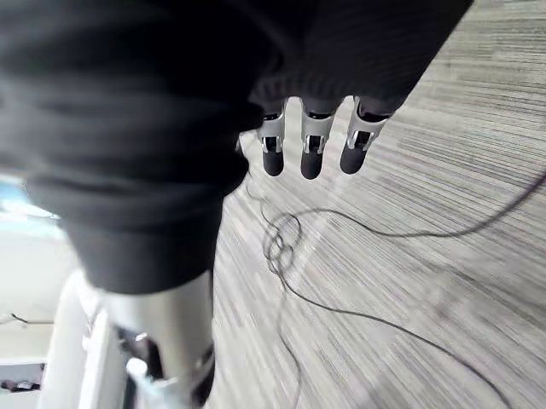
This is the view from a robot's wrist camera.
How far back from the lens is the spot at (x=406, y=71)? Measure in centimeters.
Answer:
8.0 centimeters
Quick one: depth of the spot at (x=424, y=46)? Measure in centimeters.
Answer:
7.2 centimeters
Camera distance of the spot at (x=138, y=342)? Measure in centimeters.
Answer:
7.0 centimeters
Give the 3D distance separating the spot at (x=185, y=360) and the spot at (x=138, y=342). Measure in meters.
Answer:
0.016 meters
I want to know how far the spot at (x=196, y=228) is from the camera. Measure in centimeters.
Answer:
6.5 centimeters
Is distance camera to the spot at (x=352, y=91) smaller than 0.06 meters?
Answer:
no
